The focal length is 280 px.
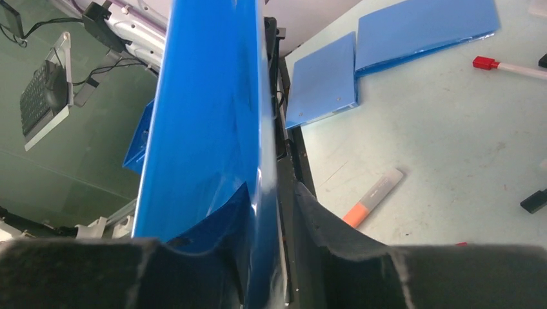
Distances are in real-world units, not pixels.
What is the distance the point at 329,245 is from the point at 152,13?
489 mm

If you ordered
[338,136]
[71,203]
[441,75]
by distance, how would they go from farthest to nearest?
[71,203] > [338,136] > [441,75]

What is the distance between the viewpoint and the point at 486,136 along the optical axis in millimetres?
365

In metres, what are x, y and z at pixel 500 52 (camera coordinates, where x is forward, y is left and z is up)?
(0.405, -0.330, 0.151)

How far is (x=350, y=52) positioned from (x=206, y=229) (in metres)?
0.59

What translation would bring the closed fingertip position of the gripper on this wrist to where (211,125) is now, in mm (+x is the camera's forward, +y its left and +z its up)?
(28, 39, 35)

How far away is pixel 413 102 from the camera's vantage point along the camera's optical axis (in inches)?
18.00

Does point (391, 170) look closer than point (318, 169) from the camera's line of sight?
Yes

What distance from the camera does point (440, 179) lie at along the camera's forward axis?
375 mm

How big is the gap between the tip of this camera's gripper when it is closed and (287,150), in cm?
44.2

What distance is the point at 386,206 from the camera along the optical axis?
1.330ft

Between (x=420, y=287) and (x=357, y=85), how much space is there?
0.56 metres

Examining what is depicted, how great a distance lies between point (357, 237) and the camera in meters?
0.08

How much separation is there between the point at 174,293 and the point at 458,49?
55.1cm

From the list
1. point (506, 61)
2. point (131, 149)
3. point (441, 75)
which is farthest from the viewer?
point (131, 149)

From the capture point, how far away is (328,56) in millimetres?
639

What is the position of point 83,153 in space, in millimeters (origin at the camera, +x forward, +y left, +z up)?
(1534, 1070, 6)

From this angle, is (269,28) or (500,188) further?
(500,188)

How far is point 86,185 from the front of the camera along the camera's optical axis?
1.57 metres

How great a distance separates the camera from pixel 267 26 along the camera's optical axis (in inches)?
10.55

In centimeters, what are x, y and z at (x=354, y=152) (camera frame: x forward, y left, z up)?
(48.4, -13.7, 0.3)

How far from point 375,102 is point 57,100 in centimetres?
69.2

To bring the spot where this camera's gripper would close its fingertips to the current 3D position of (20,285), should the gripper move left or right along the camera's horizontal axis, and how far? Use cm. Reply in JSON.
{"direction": "left", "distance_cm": 2.7}

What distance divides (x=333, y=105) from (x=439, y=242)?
30.5cm

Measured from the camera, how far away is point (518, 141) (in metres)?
0.34

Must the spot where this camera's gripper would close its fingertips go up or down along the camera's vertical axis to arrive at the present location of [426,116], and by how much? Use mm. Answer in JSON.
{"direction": "up", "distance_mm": 76}

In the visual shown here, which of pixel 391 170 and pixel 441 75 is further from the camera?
pixel 441 75
